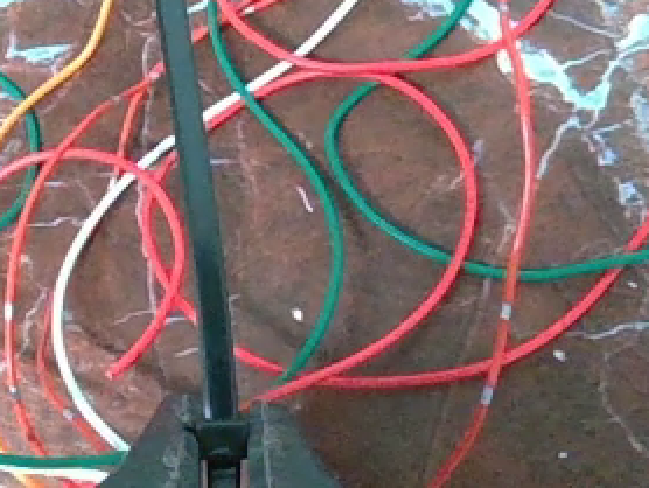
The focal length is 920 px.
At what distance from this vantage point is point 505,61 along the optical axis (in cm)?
18.5

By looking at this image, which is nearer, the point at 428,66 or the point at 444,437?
the point at 444,437

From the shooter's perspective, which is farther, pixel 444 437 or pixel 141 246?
pixel 141 246

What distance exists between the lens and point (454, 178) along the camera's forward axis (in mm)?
180

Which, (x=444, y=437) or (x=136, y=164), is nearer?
(x=444, y=437)

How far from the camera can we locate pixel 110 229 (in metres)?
0.191

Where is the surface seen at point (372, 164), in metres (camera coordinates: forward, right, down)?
(0.184, 0.009, -0.015)

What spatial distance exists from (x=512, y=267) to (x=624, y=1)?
0.186 ft

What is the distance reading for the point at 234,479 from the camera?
0.131 meters

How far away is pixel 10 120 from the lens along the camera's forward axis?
200 mm

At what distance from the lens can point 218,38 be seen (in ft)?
0.646

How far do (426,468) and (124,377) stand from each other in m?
0.062

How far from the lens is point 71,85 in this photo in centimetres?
20.3

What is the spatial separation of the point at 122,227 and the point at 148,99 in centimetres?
2.9

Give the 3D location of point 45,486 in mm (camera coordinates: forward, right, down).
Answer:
(177, -56, 49)

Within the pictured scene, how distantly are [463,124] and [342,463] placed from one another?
0.069 m

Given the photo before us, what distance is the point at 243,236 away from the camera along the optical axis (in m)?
0.185

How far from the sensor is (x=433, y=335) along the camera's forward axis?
6.77 inches

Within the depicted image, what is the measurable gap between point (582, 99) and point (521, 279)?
3.7cm

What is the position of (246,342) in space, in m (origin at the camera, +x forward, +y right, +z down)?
(0.178, -0.015, 0.019)

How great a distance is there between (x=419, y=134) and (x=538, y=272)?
3.6 centimetres
